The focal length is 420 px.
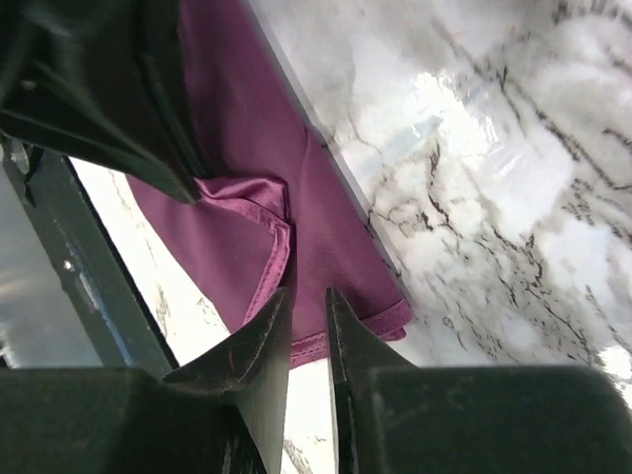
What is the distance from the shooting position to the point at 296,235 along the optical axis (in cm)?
17.1

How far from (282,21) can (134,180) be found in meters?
0.12

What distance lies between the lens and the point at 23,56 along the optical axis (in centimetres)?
9.1

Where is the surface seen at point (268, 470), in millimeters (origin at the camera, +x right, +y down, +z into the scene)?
(-10, 49, 85)

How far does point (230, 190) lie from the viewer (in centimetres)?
17.8

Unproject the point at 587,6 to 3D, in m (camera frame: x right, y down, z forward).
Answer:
(0.065, -0.055, 0.097)

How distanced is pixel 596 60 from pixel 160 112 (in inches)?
5.08

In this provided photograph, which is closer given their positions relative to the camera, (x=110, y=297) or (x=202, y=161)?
(x=202, y=161)

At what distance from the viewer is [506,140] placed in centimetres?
11.7

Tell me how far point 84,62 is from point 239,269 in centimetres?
11.2

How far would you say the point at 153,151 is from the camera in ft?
0.47

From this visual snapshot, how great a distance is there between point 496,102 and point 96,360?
42.3 centimetres

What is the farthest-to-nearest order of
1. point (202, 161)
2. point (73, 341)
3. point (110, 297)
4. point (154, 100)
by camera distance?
point (73, 341) → point (110, 297) → point (202, 161) → point (154, 100)

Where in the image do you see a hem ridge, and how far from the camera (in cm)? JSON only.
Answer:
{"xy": [279, 251], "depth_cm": 17.5}

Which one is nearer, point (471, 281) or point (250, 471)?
point (250, 471)

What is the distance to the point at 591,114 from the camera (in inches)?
4.03

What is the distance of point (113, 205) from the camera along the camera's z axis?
0.29m

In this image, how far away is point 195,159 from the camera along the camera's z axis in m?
0.17
